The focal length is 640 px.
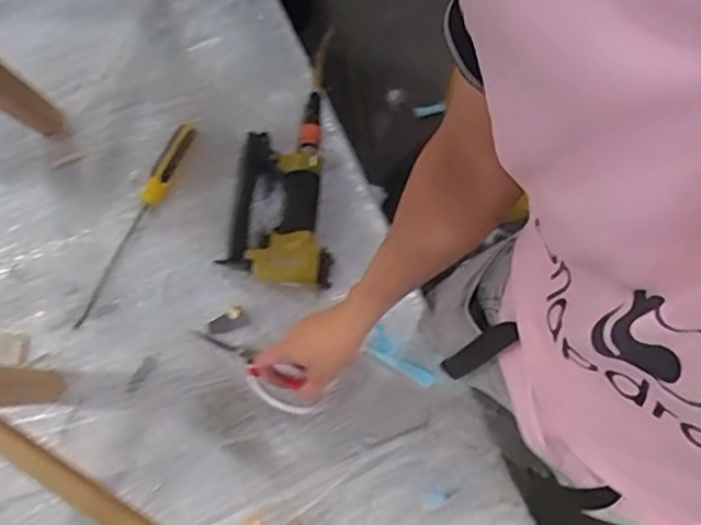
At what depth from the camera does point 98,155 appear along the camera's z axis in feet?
2.813

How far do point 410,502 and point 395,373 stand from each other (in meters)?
0.151

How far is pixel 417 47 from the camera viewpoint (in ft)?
5.613

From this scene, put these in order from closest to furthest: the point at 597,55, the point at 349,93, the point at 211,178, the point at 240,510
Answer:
1. the point at 597,55
2. the point at 240,510
3. the point at 211,178
4. the point at 349,93

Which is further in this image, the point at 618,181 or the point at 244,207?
the point at 244,207

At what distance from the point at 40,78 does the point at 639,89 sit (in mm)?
866

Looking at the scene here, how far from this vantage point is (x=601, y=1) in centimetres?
20.7

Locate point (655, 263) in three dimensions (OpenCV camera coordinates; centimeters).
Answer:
(11.6, 0.0, 24.1)

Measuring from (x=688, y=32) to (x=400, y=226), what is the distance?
386mm

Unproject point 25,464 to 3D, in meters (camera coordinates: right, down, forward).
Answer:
(-0.264, 0.164, 0.530)

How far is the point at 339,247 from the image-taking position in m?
0.812

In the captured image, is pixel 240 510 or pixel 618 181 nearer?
pixel 618 181

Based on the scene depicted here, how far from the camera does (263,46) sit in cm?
89.6

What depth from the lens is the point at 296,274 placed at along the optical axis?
79.9cm

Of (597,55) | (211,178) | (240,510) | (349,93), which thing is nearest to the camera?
(597,55)

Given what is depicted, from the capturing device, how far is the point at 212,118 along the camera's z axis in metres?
0.857

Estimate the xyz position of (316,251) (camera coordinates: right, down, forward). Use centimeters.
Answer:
(-4.2, -1.4, 80.3)

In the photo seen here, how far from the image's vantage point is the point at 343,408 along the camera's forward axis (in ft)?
2.565

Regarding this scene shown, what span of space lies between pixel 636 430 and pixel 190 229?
605 mm

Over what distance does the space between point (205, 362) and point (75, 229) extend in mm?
245

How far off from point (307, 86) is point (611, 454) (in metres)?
0.630

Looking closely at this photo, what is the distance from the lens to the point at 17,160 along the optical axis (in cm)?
85.8

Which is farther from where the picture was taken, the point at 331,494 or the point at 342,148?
the point at 342,148
